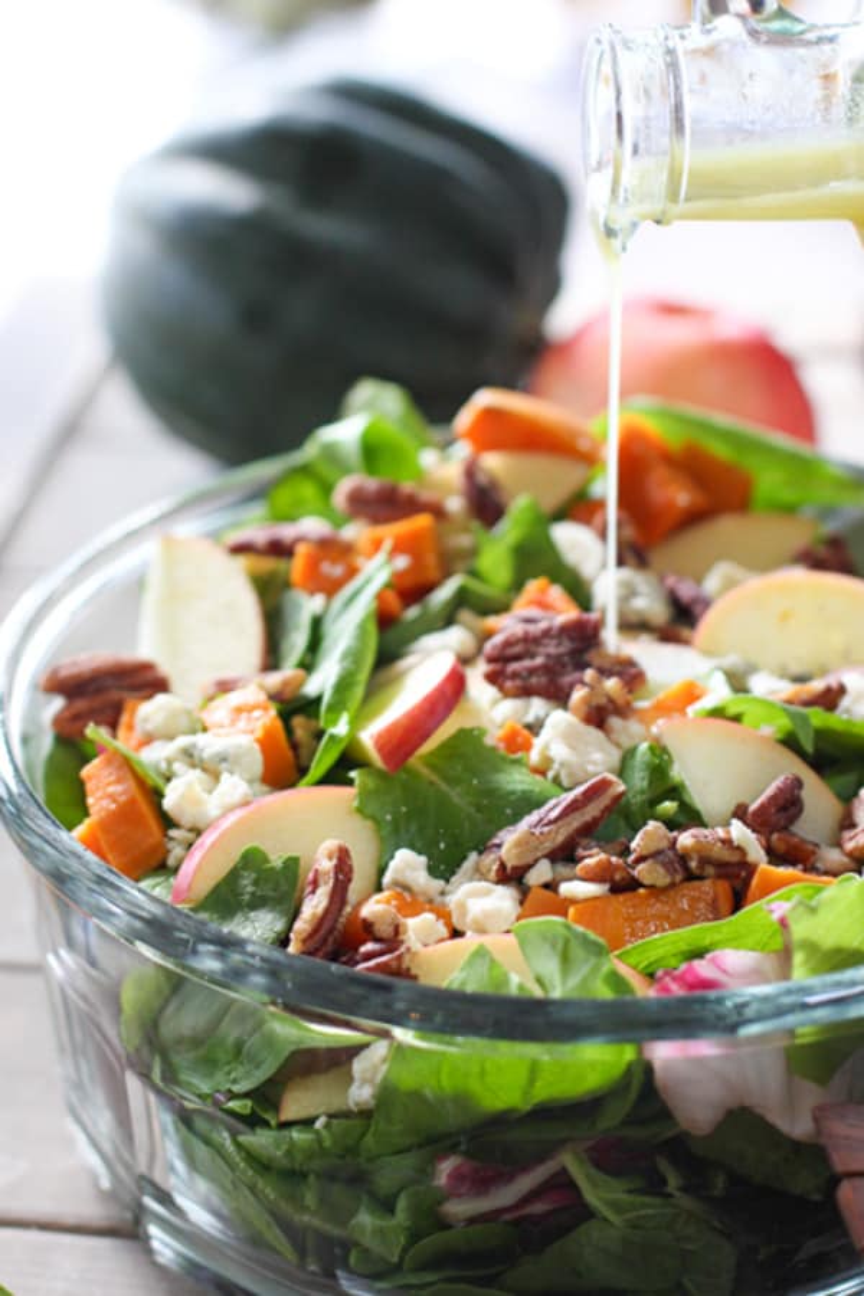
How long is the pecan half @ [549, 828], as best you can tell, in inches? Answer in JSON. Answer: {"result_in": 1.3}
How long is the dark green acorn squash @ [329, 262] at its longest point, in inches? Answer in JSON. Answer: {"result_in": 5.5}
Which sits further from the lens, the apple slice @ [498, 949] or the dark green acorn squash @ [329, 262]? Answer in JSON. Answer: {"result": "dark green acorn squash"}
